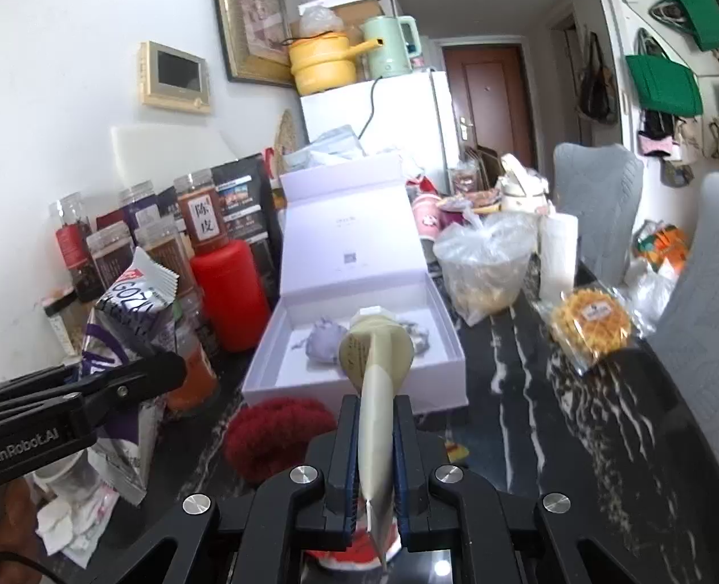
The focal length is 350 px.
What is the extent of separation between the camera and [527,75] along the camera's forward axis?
293.4 cm

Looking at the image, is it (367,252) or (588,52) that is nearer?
(367,252)

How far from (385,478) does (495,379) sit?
1.004ft

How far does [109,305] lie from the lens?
136 millimetres

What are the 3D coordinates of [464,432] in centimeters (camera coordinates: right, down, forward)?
(9.6, 12.9, 29.5)

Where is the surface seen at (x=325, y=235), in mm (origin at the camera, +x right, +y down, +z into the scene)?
(-57, -94, 574)

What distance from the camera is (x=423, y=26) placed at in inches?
103.86

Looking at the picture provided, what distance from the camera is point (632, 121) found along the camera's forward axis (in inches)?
51.42

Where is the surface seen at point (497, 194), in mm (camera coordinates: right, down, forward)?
(262, -191, 622)

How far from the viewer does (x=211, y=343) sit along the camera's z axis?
0.456m

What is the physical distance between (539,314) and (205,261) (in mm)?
466

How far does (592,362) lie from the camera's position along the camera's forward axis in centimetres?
29.5

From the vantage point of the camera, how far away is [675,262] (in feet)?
4.355

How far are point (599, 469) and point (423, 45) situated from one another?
13.402 ft

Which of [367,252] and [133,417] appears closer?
[133,417]

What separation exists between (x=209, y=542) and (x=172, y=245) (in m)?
0.414

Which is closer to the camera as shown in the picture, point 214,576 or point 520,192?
point 214,576

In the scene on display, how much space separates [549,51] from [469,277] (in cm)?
343.8

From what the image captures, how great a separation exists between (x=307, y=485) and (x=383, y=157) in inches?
24.08

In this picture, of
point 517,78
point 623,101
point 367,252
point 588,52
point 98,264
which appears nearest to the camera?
point 98,264

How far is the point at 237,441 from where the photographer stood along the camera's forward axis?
269 mm

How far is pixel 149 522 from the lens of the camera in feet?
0.793

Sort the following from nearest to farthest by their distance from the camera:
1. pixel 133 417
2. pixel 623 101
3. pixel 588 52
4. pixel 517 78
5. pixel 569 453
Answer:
pixel 133 417 → pixel 569 453 → pixel 623 101 → pixel 588 52 → pixel 517 78
